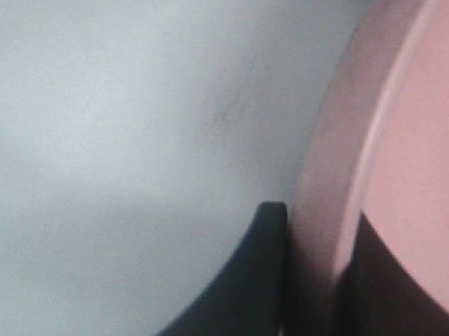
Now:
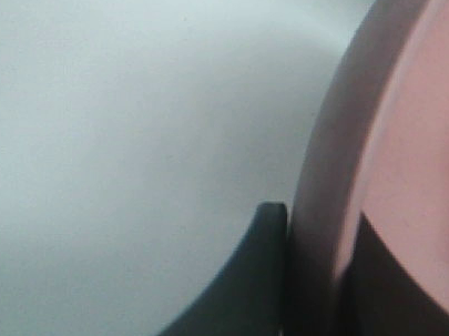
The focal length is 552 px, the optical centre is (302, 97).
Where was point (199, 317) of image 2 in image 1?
on the gripper
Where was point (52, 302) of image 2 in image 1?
out of view
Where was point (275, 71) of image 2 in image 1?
out of view
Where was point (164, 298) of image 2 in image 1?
out of view
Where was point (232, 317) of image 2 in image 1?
on the gripper
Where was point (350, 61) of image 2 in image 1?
moved
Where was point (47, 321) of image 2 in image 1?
out of view
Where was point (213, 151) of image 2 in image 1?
out of view
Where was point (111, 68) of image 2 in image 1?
out of view
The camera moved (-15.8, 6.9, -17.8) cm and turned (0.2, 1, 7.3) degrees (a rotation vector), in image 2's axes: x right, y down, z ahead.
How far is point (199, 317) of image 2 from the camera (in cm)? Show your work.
Match in image 1: it moves with the camera, so can't triangulate
Depth ~ 7.4 cm
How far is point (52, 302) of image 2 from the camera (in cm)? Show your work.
Match in image 1: out of view, so can't triangulate
Depth ~ 23.4 cm
